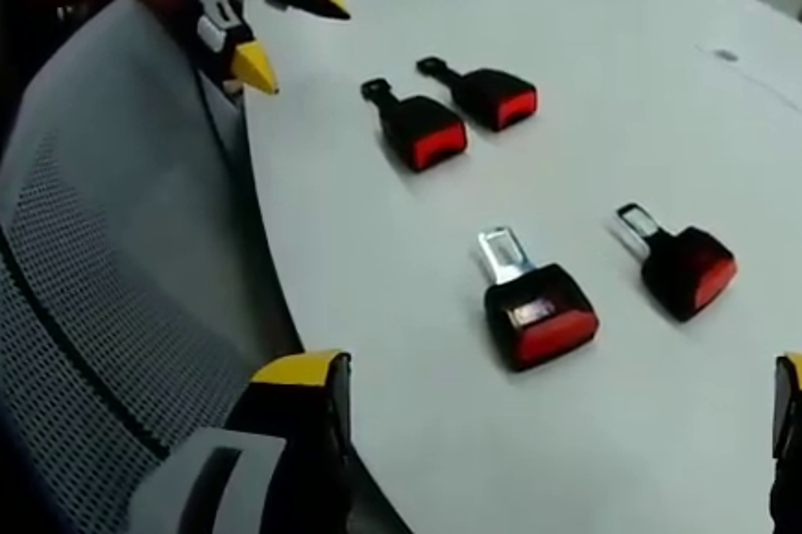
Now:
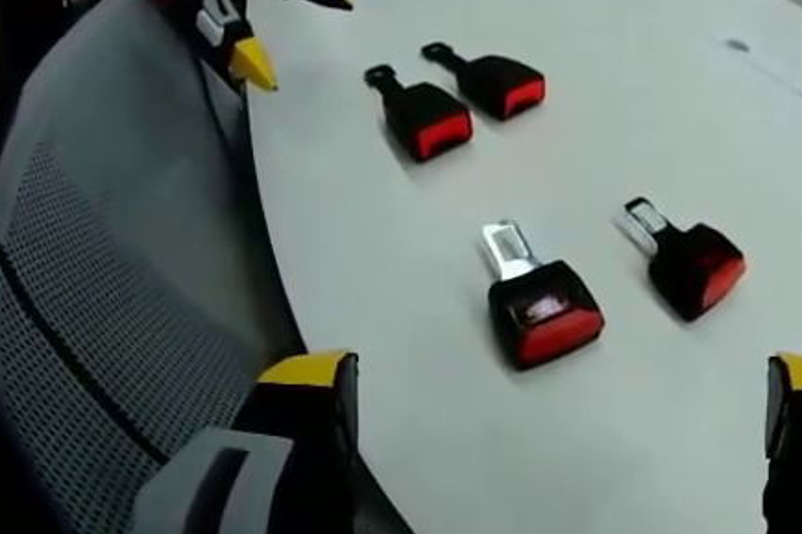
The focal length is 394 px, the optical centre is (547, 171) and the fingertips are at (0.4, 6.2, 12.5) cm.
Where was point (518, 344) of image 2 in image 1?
[514, 345]
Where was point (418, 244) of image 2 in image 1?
[415, 251]
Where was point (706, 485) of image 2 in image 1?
[705, 482]
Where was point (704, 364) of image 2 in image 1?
[700, 365]
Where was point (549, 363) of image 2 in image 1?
[546, 363]
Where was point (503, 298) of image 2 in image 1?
[499, 300]
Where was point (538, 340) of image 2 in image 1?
[534, 341]
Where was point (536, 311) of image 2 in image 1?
[531, 312]
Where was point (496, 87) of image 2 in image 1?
[489, 99]
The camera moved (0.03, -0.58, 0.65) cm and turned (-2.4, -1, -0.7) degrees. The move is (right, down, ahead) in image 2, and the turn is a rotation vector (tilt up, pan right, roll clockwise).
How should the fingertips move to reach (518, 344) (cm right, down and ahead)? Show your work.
Match in image 1: (514, 345)
Lens distortion: small
With the camera's turn undone = (514, 345) rotated by (2.4, 1, 0.7) degrees = (519, 325)
Disparity in y = 325 - 344 = -19 px
Pixels from centre = 325 - 171 = 154 px
Depth = (focal length * move down - pixels from centre * move ahead) / disparity = (394 * (-0.58) - 154 * 0.65) / (-19) = (-228.52 - 100.1) / (-19) = -328.62 / (-19) = 17.3 cm
Right of the camera: about -1.4 cm
Down from the camera: about 8.2 cm
Offset = (right, down, depth) - fingertips = (-1.4, 8.2, 17.3) - (0.4, 6.2, 12.5) = (-1.8, 2.0, 4.8) cm
Between the fingers? no
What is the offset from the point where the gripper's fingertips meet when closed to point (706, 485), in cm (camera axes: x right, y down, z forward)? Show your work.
Match in image 1: (705, 482)
Lens distortion: too large to triangulate
Depth: about 14.6 cm
Right of the camera: about 8.4 cm
Down from the camera: about 16.6 cm
Offset = (right, down, depth) - fingertips = (8.4, 16.6, 14.6) - (0.4, 6.2, 12.5) = (8.0, 10.4, 2.1) cm
Between the fingers? no
